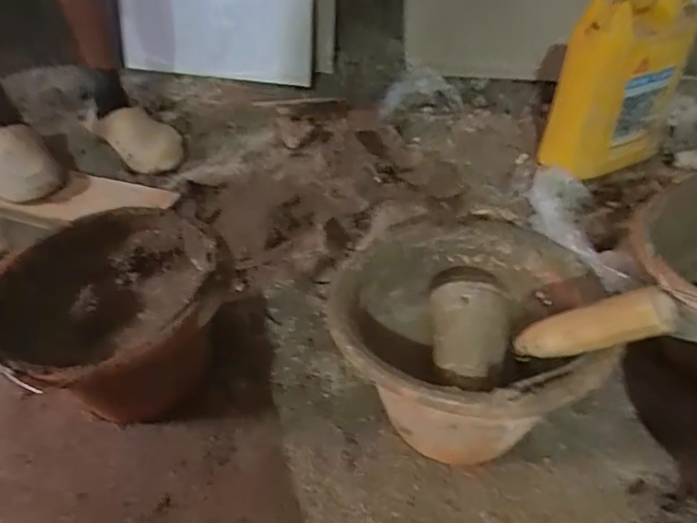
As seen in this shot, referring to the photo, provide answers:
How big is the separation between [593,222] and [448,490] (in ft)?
1.67

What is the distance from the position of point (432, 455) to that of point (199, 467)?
0.826 feet

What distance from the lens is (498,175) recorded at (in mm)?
1011

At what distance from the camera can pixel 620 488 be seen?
48.0 centimetres

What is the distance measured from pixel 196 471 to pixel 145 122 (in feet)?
2.70

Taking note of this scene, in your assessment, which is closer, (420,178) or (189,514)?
(189,514)

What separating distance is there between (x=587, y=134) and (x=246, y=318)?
25.14 inches

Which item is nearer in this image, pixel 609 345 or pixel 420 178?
pixel 609 345

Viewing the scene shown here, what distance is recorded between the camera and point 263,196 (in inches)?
36.61

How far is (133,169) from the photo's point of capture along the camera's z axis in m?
1.07

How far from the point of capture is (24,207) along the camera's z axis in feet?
3.05

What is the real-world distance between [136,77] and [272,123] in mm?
533

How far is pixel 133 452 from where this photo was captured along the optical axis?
56.6 cm

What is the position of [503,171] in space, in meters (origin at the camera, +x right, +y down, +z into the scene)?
(0.313, -0.181, 1.015)

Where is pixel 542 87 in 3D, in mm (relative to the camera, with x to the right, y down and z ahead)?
(451, -404, 1170)

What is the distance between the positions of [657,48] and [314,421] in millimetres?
707

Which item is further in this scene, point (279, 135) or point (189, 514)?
point (279, 135)

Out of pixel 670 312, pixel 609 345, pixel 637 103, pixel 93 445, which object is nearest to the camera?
pixel 670 312

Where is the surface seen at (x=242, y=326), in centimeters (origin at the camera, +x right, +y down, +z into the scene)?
(-14.7, 8.9, 69.6)

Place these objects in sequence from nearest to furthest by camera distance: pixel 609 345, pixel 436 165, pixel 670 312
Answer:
pixel 670 312, pixel 609 345, pixel 436 165

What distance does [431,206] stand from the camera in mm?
852

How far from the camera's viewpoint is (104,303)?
566mm

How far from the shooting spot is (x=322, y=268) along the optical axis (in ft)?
2.37
